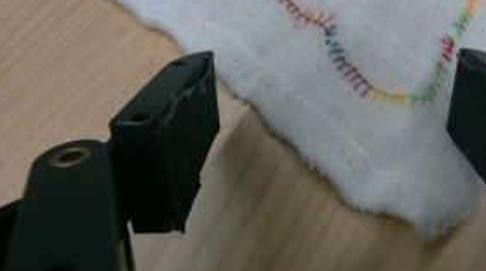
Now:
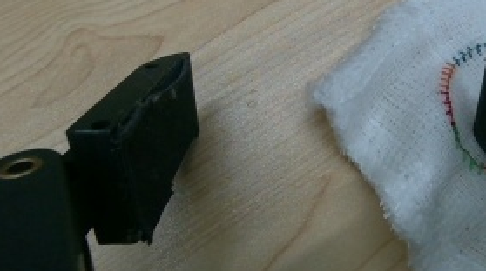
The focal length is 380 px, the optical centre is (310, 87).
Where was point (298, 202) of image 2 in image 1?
out of view
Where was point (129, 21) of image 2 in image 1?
out of view
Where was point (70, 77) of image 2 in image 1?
out of view
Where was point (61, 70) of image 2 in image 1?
out of view
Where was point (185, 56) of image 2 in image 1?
on the gripper
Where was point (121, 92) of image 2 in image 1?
on the gripper
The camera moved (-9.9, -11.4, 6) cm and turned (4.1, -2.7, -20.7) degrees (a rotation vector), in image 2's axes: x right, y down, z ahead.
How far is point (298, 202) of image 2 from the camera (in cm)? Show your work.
Match in image 1: out of view, so can't triangulate
Depth ≈ 9.4 cm
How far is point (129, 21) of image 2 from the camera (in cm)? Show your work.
Match in image 1: out of view, so can't triangulate
Depth ≈ 11.6 cm
